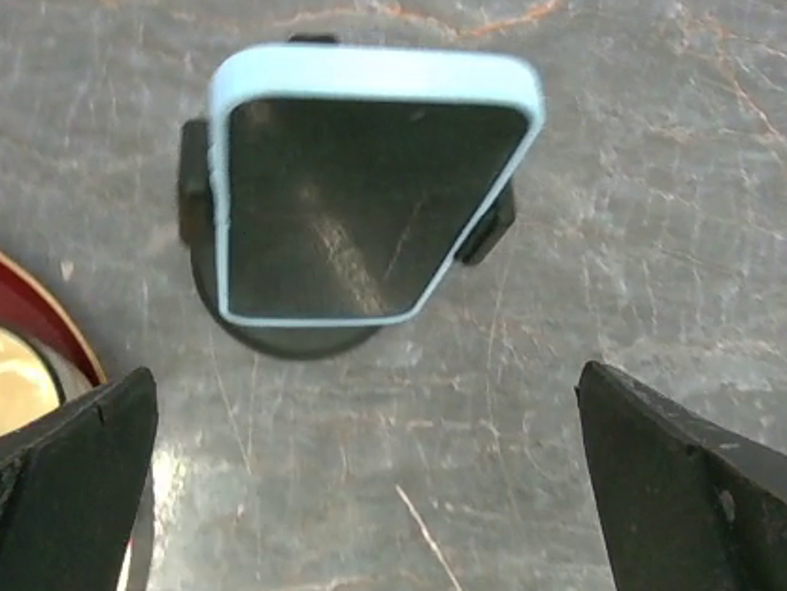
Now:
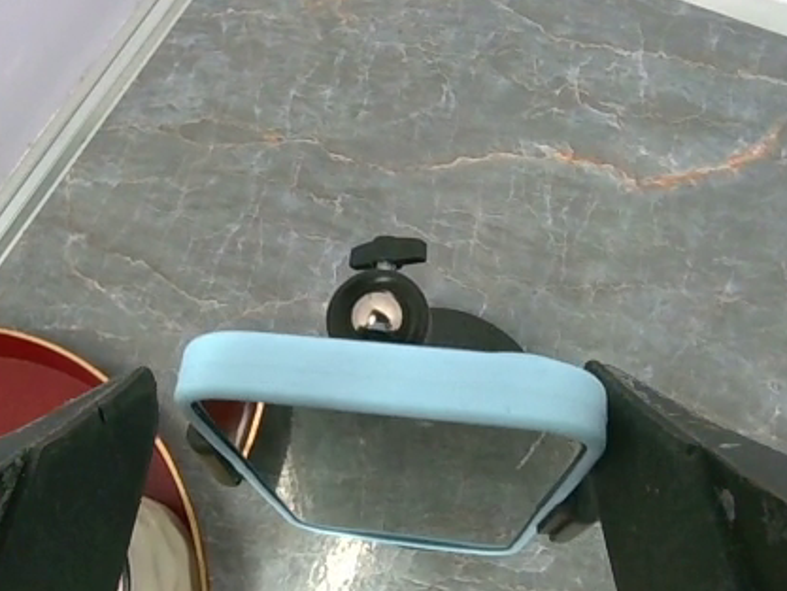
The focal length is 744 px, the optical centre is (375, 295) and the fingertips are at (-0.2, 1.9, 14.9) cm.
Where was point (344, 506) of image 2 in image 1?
[268, 293]
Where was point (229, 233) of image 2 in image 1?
[77, 93]
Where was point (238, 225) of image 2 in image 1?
[86, 85]
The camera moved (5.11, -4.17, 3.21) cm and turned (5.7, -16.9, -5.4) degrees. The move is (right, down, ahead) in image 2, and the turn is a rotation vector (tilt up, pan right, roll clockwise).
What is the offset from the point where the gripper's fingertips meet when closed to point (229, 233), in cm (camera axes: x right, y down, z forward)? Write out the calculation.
In image 1: (77, 93)
Lens distortion: small
Without the rotation = (77, 93) rotated by (-5.7, 16.9, 5.4) degrees = (329, 167)
Disparity in x = 329 - 229 = 100 px
Pixels from centre = 329 - 375 = -46 px
Depth = (focal length * move right - pixels from centre * move ahead) / disparity = (744 * 5.11 - (-46) * 3.21) / 100 = (3801.84 - (-147.66)) / 100 = 3949.5 / 100 = 39.5 cm
Right of the camera = (x - centre x) * depth / focal length = (229 - 375) * 39.5 / 744 = -7.8 cm
Down from the camera = (y - centre y) * depth / focal length = (233 - 295) * 39.5 / 744 = -3.3 cm
From the fingertips = (right, down, depth) - fingertips = (-7.8, -3.3, 39.5) - (-0.2, 1.9, 14.9) = (-7.6, -5.2, 24.6) cm
Between the fingers? no
